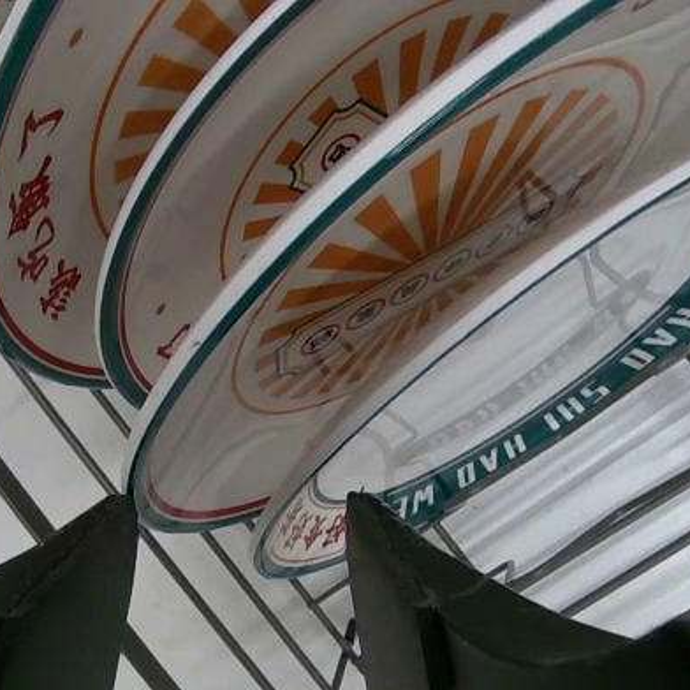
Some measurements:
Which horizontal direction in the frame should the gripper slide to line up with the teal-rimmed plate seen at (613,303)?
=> Right.
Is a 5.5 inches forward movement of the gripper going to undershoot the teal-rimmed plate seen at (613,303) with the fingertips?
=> Nope.
